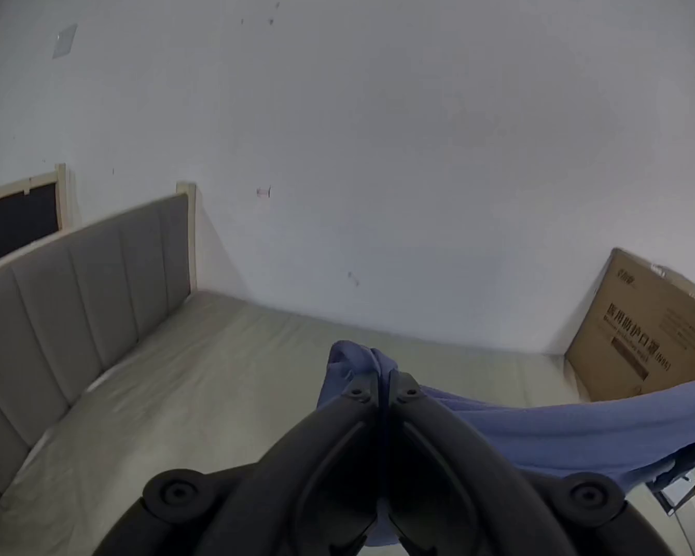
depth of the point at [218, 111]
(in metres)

0.787 m

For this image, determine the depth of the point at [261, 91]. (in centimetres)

74.8 cm

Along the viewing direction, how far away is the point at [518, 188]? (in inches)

29.9 in

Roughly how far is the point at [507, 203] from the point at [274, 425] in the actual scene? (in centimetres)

87.4 cm

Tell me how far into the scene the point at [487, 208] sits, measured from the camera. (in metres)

0.802 m

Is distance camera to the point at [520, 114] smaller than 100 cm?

yes

